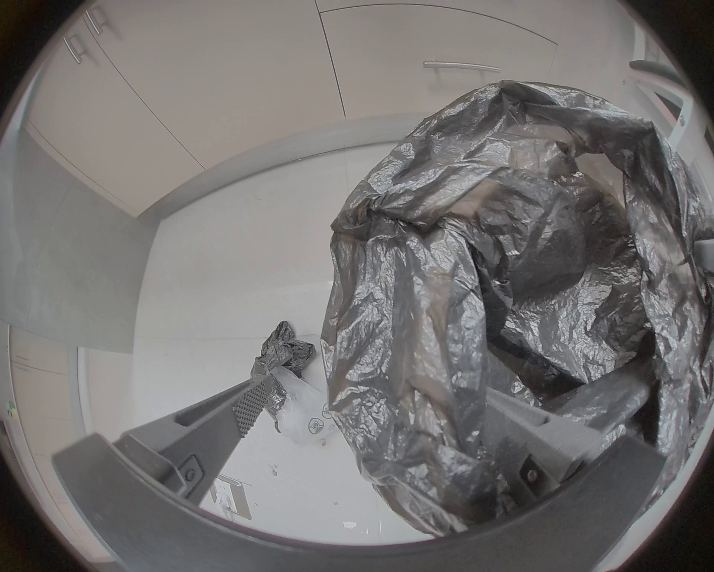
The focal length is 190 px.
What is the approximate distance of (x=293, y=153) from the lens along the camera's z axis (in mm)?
441

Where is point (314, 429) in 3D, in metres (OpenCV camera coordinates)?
(-0.058, 0.194, 0.221)

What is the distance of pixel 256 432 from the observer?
28.5 cm

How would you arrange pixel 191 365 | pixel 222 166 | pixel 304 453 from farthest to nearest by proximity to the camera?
1. pixel 222 166
2. pixel 191 365
3. pixel 304 453

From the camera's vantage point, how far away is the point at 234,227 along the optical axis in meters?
0.433

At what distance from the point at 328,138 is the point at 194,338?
0.589 meters

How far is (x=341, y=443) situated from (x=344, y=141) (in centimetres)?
65.8

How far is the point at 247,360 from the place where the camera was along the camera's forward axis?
328mm

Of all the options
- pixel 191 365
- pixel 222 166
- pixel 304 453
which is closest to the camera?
pixel 304 453

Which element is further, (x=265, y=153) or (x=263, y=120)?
(x=265, y=153)

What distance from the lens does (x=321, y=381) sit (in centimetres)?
29.8

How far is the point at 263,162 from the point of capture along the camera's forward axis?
0.449m

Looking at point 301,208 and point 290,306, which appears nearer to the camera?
point 290,306

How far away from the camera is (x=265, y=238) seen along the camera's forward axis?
0.403 metres

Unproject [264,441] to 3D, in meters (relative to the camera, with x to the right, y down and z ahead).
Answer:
(-0.171, 0.287, 0.277)

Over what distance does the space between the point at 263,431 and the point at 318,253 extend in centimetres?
35.9

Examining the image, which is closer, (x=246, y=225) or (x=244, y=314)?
(x=244, y=314)

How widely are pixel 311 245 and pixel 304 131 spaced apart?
26.0cm

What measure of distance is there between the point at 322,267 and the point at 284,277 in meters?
0.080

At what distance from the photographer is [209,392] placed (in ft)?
1.046

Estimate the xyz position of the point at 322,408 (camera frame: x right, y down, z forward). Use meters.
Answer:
(-0.049, 0.176, 0.248)

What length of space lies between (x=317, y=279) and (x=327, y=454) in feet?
1.026

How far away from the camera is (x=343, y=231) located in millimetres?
82
